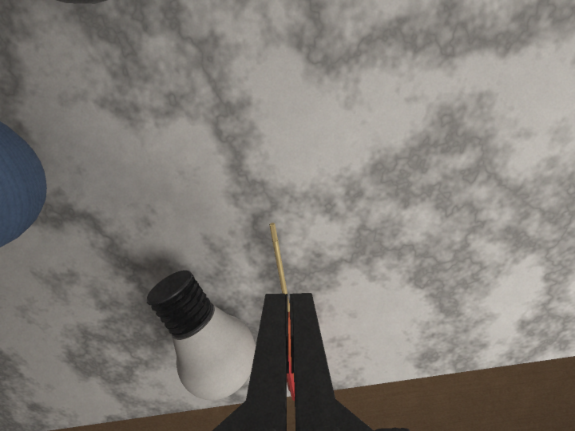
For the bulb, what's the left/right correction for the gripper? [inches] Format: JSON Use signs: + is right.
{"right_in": -2}
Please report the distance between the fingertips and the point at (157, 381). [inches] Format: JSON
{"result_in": 7}
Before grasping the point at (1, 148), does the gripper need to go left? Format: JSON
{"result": true}
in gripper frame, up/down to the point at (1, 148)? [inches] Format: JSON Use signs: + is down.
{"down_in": -2}
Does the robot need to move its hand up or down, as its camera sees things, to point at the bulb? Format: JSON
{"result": "down"}
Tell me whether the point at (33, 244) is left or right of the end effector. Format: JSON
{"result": "left"}
